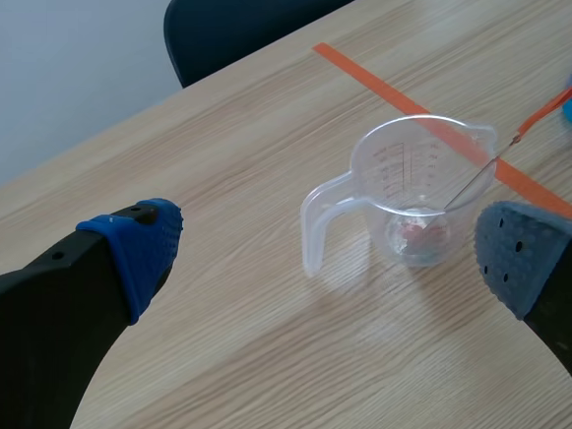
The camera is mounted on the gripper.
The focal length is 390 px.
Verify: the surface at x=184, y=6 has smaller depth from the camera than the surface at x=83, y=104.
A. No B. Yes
B.

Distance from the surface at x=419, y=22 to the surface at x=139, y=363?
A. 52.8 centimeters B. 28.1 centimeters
A.

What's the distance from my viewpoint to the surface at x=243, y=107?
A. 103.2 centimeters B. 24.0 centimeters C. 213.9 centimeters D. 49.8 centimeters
D.

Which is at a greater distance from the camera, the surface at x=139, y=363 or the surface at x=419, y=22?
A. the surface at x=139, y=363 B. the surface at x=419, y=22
B.

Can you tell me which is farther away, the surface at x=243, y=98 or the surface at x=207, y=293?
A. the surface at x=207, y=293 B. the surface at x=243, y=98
B.

